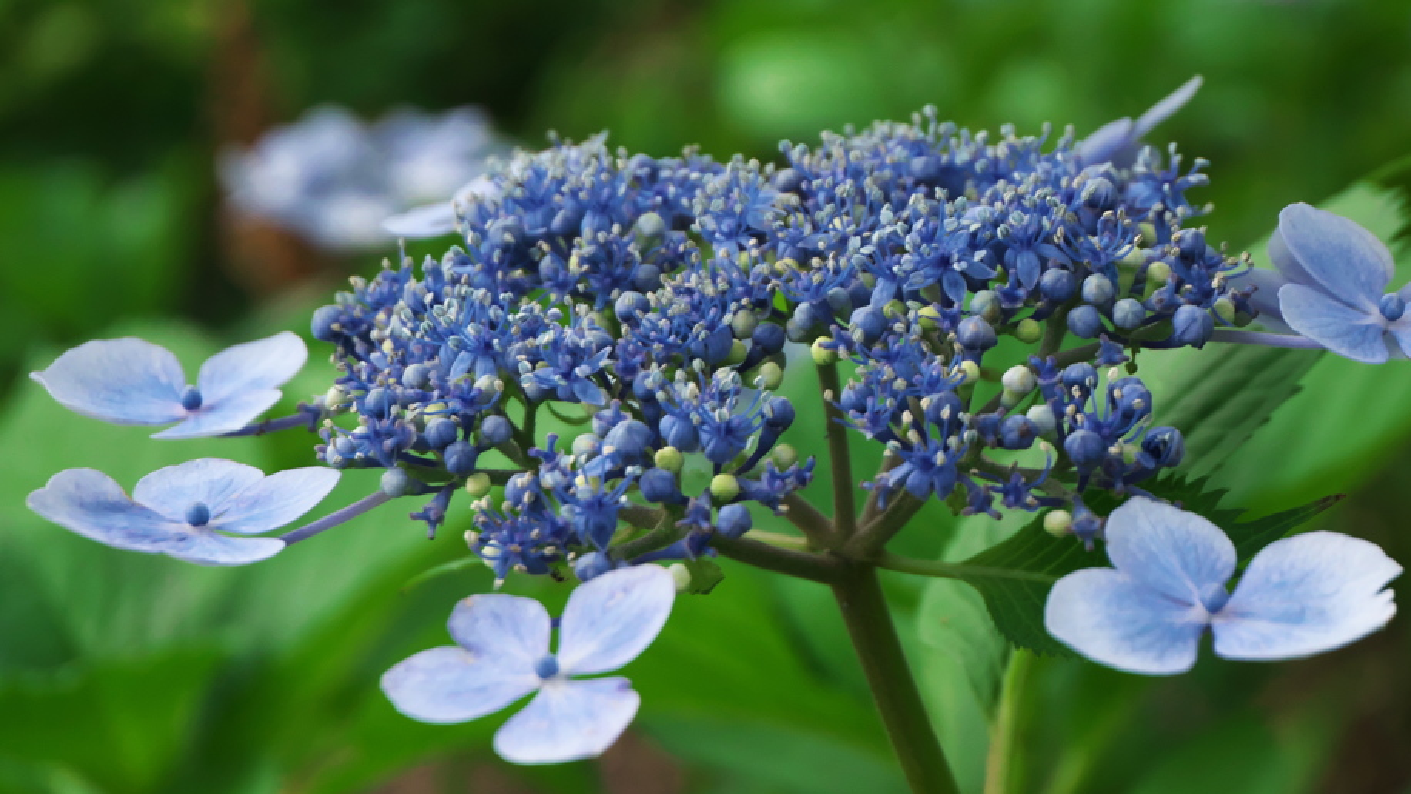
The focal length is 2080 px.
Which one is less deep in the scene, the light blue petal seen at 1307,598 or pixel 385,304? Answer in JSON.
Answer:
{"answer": "light blue petal seen at 1307,598"}
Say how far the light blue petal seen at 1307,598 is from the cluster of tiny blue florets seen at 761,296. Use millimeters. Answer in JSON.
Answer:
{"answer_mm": 63}
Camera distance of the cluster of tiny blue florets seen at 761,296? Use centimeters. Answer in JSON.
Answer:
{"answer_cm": 21.4}
